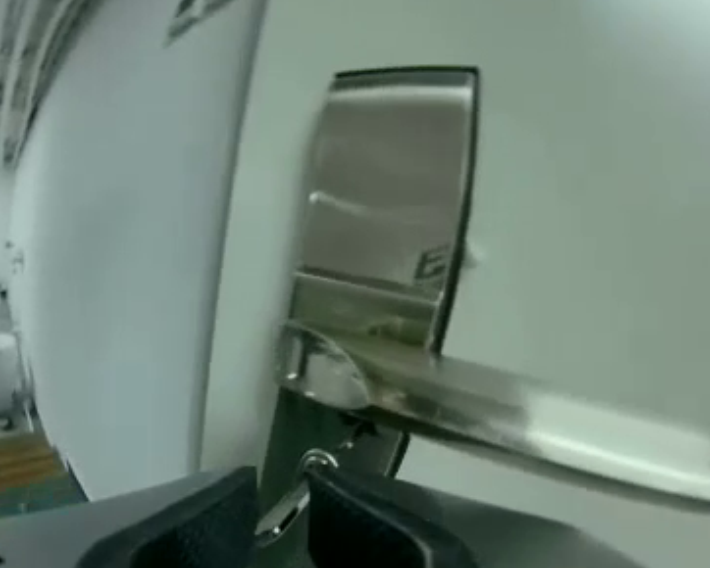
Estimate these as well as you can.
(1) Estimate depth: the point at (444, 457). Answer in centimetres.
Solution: about 14 cm
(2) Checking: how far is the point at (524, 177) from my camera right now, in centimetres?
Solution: about 13 cm
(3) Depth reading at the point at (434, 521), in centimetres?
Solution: about 6 cm
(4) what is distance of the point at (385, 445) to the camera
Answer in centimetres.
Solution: about 14 cm
